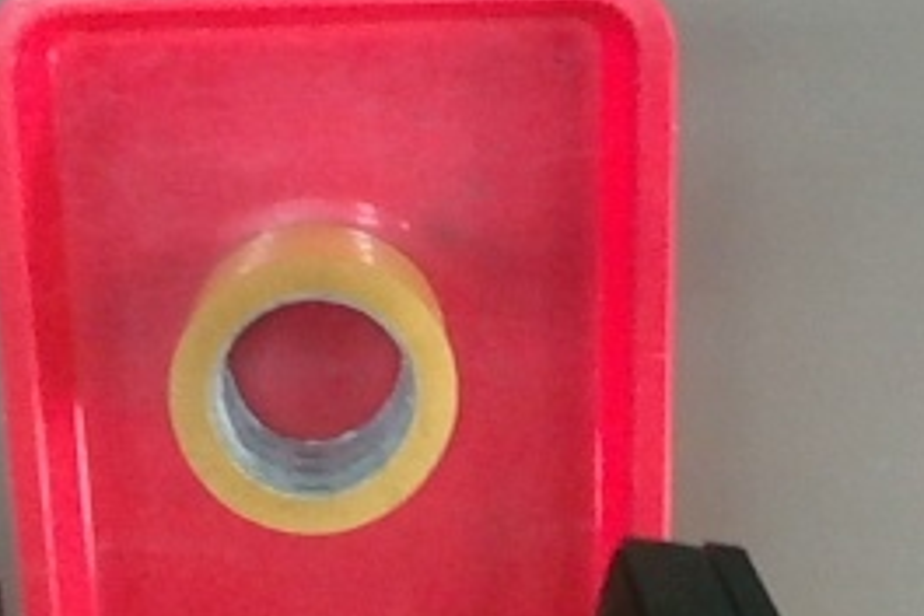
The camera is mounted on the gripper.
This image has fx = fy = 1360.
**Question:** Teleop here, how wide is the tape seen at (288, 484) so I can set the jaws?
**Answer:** My estimate is 4.3 inches.

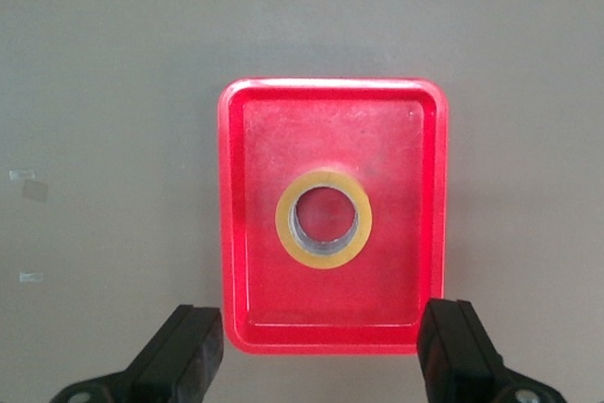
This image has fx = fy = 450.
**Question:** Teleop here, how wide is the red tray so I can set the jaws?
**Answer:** My estimate is 10.3 inches.

